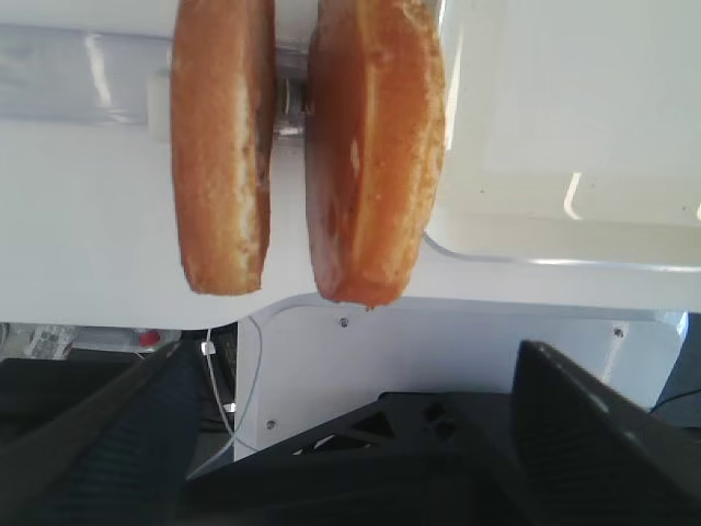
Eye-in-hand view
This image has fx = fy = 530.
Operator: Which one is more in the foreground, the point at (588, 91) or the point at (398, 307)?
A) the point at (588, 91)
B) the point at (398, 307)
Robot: A)
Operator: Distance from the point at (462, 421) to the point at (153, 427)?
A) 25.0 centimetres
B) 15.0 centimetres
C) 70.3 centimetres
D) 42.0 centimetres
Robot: D)
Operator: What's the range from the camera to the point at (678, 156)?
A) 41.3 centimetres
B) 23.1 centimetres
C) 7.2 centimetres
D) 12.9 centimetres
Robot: B)
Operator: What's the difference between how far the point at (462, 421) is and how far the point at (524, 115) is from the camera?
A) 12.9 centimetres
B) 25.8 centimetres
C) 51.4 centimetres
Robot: B)
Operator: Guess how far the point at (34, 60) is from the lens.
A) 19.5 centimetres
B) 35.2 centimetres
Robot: A)
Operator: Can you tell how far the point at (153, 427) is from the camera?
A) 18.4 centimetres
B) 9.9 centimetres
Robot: B)
